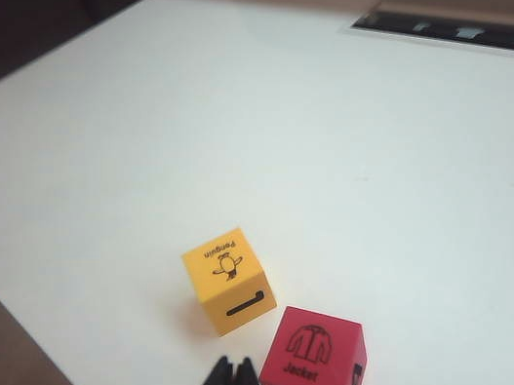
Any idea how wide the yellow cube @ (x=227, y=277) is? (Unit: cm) 4.8 cm or so.
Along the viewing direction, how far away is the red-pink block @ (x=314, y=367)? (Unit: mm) Roughly 258 mm from the viewpoint.
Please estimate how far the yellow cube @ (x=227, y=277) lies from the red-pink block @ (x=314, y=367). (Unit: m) Roughly 0.094 m.
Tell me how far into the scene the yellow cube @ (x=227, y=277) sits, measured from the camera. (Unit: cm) Close to 31.9 cm.
